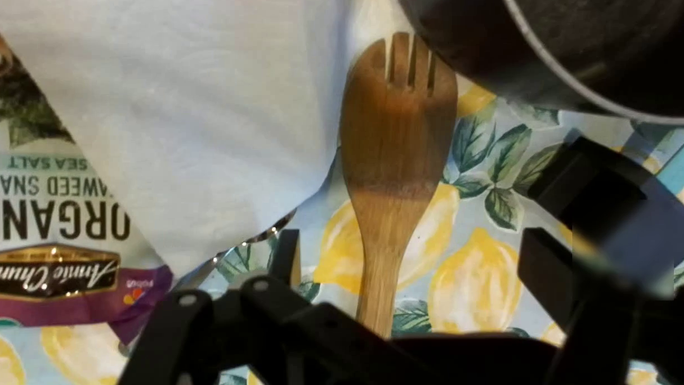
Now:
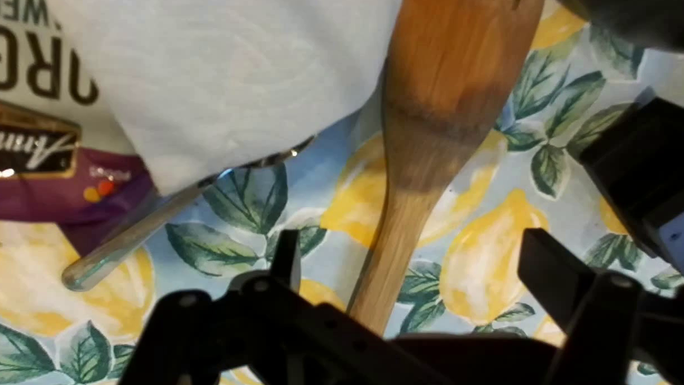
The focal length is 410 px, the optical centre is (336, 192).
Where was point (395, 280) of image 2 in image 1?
[385, 319]
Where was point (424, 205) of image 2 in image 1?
[394, 253]
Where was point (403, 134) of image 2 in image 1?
[363, 200]
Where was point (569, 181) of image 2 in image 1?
[524, 214]
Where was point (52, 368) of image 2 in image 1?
out of view
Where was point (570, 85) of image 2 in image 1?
[500, 139]
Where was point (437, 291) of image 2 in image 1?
[428, 325]
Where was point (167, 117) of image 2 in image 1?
[174, 227]
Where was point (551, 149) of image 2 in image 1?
[499, 191]
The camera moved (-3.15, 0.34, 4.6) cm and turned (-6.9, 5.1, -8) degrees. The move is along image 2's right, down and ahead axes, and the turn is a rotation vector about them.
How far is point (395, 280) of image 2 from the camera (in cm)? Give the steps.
Match in image 1: (385, 319)
Lens distortion: small
Without the rotation = (385, 319) rotated by (6.9, -5.1, 8) degrees = (333, 269)
Shift in x = 333 - 395 = -62 px
Pixels from centre = 333 - 336 = -3 px
Depth = (focal length · move right - pixels from centre · move ahead) / shift = (410 · (-3.15) - (-3) · 4.6) / (-62) = (-1291.5 - (-13.8)) / (-62) = -1277.7 / (-62) = 20.6 cm
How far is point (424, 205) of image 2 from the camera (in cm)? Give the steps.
Match in image 1: (394, 253)
Lens distortion: small
Without the rotation = (394, 253) rotated by (6.9, -5.1, 8) degrees = (351, 208)
Shift in x = 351 - 424 = -73 px
Pixels from centre = 351 - 336 = 15 px
Depth = (focal length · move right - pixels from centre · move ahead) / shift = (410 · (-3.15) - 15 · 4.6) / (-73) = (-1291.5 - 69) / (-73) = -1360.5 / (-73) = 18.6 cm
